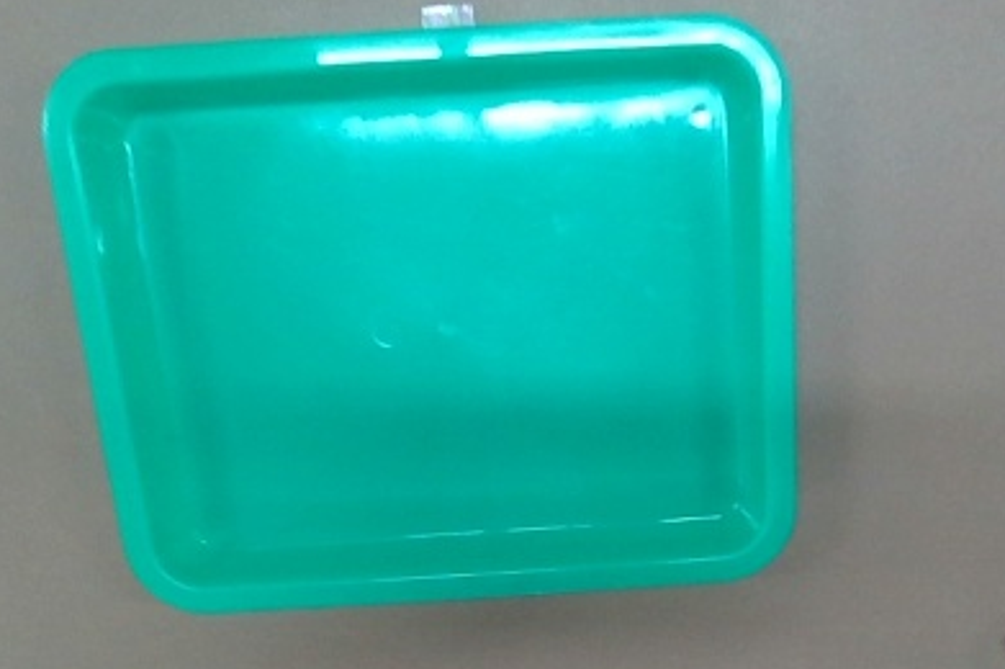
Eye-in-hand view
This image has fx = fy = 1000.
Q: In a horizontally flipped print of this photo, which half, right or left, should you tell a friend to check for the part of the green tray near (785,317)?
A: left
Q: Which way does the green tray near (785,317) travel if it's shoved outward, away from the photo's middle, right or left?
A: right
